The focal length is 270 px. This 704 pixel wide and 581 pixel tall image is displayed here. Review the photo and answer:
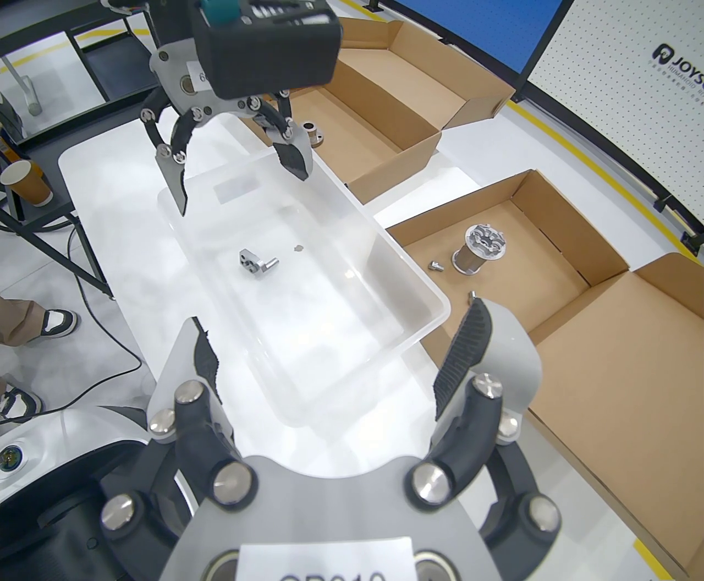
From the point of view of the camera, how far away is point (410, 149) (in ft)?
1.31

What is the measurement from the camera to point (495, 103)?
47.2 centimetres

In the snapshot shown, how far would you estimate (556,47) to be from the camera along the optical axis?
1187 mm

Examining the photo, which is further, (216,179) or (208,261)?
(208,261)

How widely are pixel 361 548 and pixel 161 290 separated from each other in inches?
15.30

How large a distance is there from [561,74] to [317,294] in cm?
190.5

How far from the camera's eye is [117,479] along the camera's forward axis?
21.11 inches

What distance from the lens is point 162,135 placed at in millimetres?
460

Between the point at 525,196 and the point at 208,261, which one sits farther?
the point at 525,196

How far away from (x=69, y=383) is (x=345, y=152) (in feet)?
3.78

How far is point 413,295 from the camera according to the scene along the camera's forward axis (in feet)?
1.01

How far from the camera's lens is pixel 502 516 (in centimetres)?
6.5

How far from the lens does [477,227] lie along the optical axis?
1.176 ft

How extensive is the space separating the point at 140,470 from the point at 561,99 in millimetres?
2099

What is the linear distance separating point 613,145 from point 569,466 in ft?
6.17

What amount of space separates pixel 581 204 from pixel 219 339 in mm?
1968

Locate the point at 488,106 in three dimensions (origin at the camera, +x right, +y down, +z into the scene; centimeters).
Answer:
(27.3, -35.4, 46.9)

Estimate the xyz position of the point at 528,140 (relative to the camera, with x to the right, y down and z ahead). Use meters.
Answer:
(1.206, -1.003, 1.617)

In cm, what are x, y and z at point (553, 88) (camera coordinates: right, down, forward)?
(116.0, -114.0, 131.1)

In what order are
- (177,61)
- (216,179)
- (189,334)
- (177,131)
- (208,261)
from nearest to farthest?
(189,334) → (177,61) → (177,131) → (216,179) → (208,261)

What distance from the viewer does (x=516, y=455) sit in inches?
2.91

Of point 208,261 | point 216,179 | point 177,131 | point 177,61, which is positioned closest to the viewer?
point 177,61

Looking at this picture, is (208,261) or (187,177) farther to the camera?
(187,177)
